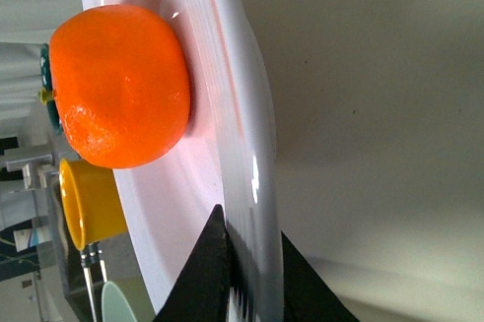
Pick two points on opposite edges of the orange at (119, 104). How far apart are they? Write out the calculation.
Physical size ≈ 6.6 cm
Edges: (93, 7), (137, 167)
Size in pixels = √((137 − 93)² + (167 − 7)²) = 166 px
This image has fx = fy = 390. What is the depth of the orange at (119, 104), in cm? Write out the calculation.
Distance = focal length × physical size ÷ size in pixels = 390 × 6.6 ÷ 166 = 15.5 cm
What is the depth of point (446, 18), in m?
0.099
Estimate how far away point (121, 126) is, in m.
0.144
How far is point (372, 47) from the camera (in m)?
0.119
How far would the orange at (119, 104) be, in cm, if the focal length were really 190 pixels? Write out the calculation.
Distance = focal length × physical size ÷ size in pixels = 190 × 6.6 ÷ 166 = 7.6 cm
